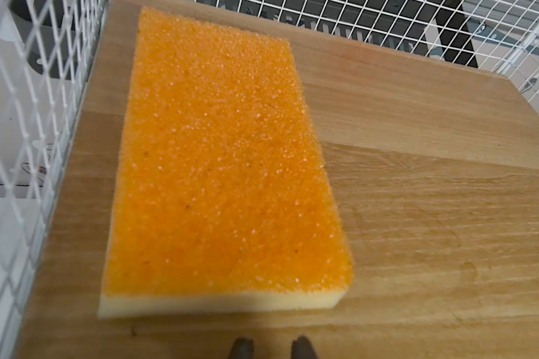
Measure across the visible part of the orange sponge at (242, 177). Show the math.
Real size ≈ 6.7 cm
Edge pixels: (119, 161), (330, 190)
Size in pixels = √((330 - 119)² + (190 - 161)²) = 213 px
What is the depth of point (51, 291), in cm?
9.5
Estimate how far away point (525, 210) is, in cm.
18.7
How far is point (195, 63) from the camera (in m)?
0.143
